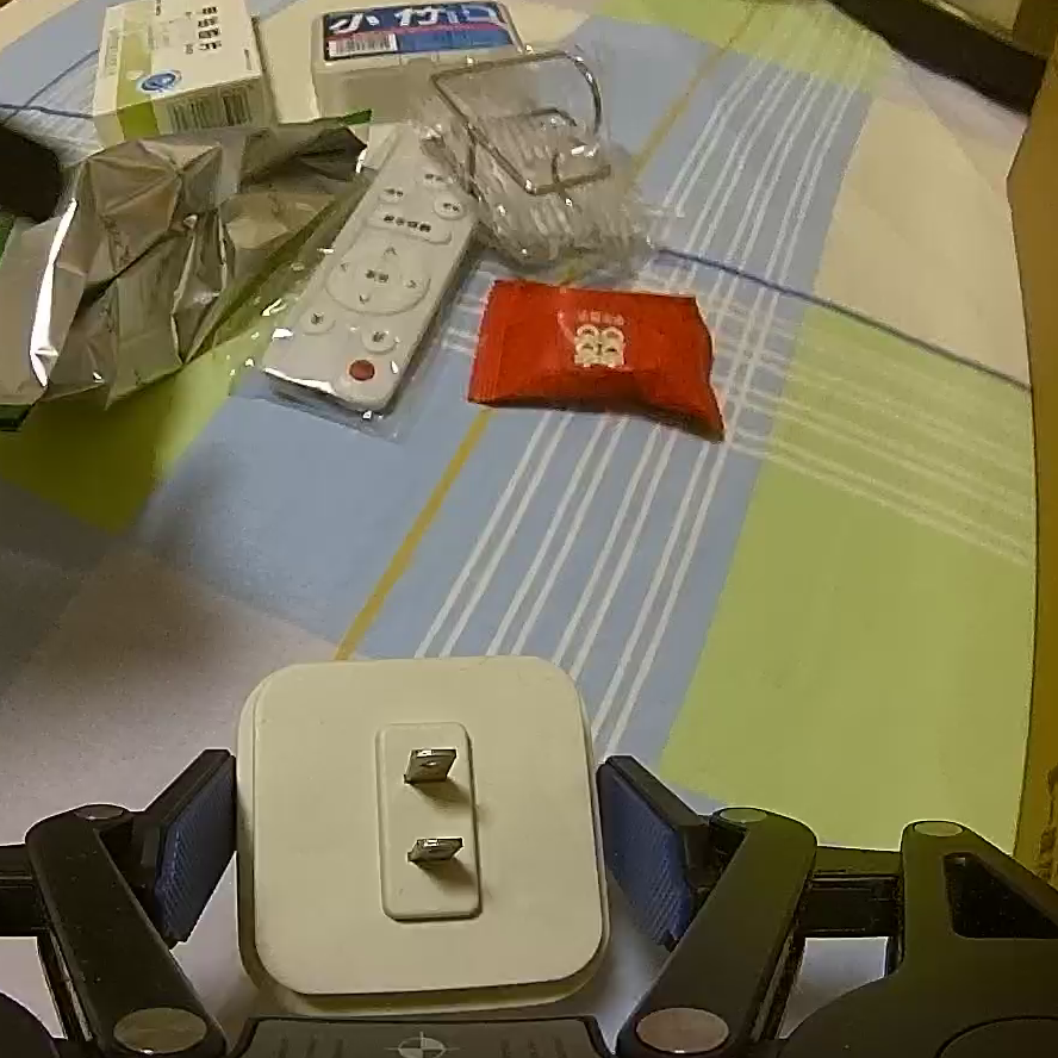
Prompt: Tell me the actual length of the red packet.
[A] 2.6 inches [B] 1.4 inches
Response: A

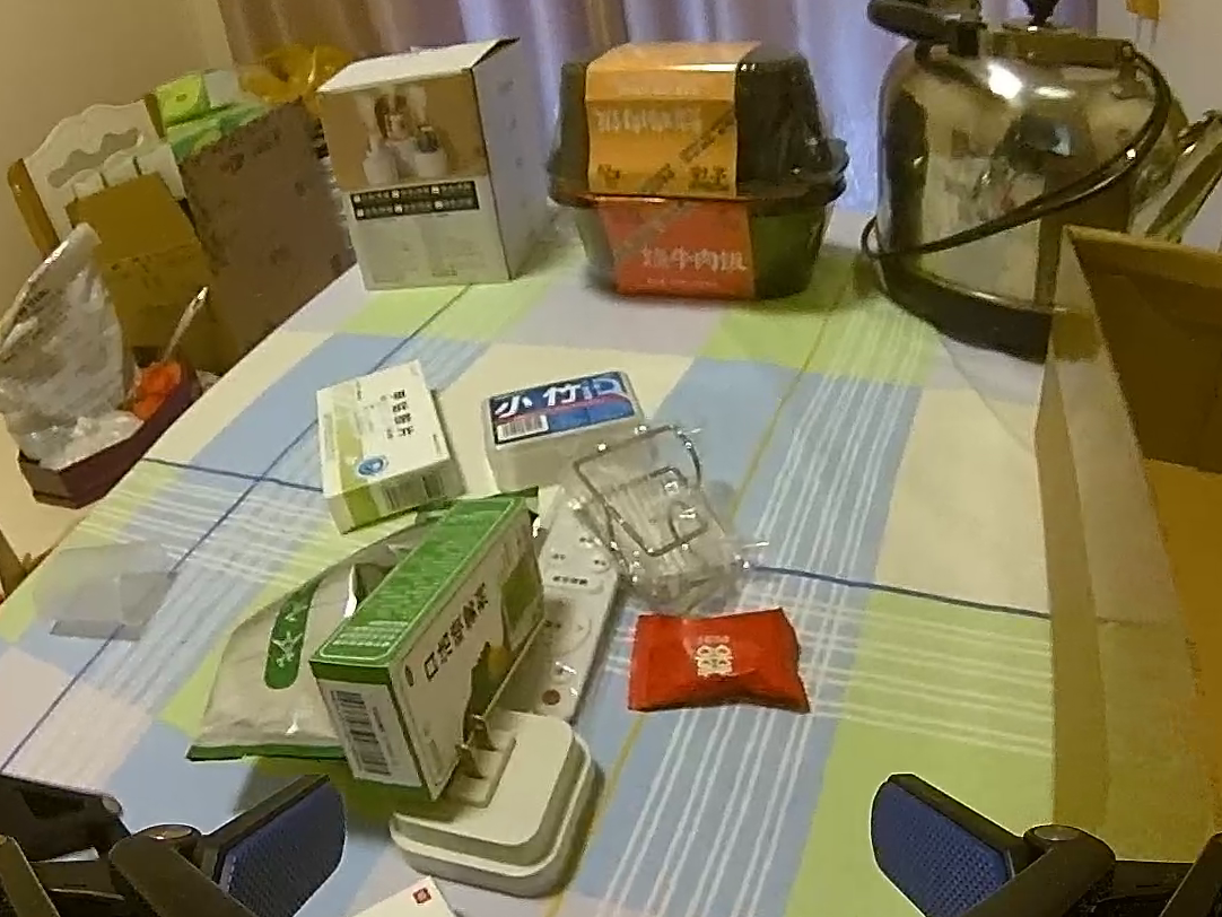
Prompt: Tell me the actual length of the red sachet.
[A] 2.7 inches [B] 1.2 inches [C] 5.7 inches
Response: A

